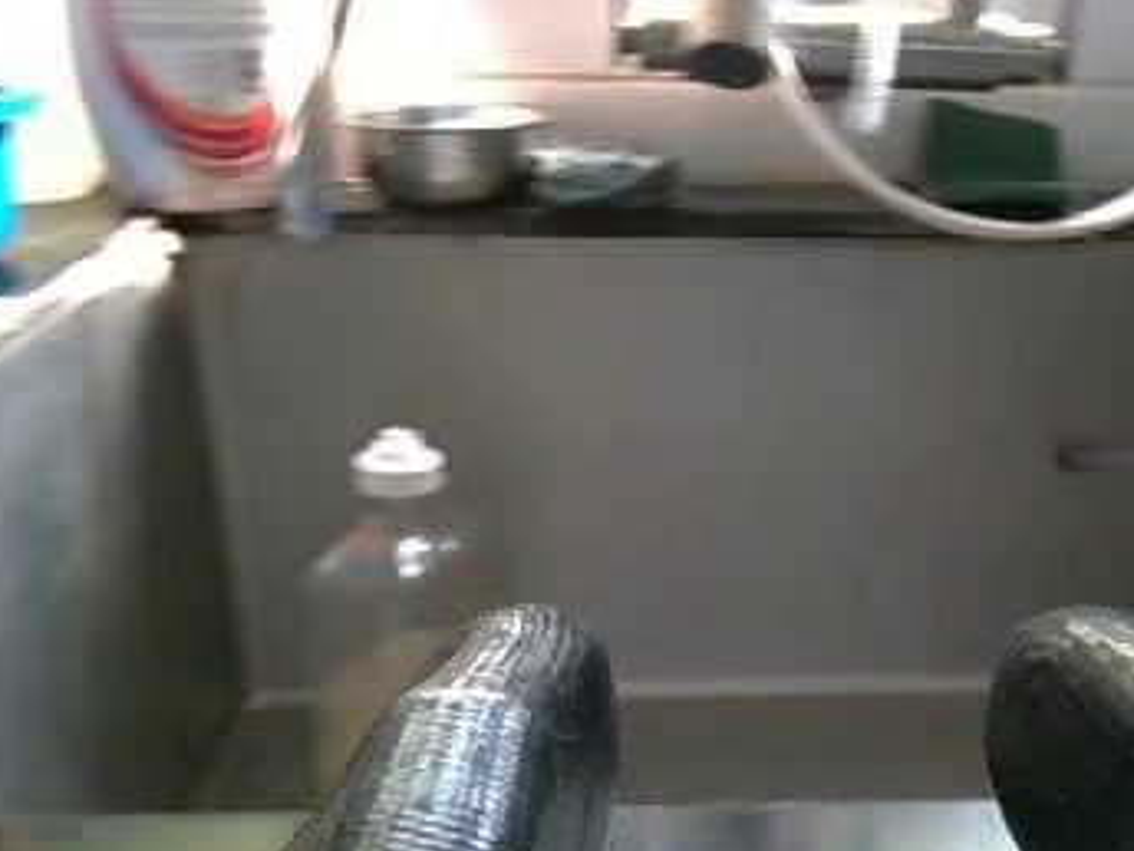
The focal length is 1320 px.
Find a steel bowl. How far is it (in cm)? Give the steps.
Pixel: (440, 156)
Endpoints: (364, 156), (525, 156)
Size in the image = 525 - 364 = 161 px
True size ≈ 6.5 cm
Depth = focal length · true size / size in the image = 1320 · 6.5 / 161 = 53.3 cm
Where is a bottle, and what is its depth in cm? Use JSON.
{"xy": [397, 592], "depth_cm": 47.9}
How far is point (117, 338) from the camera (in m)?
0.463
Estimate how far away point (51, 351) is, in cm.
41.1
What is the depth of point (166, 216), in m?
0.529
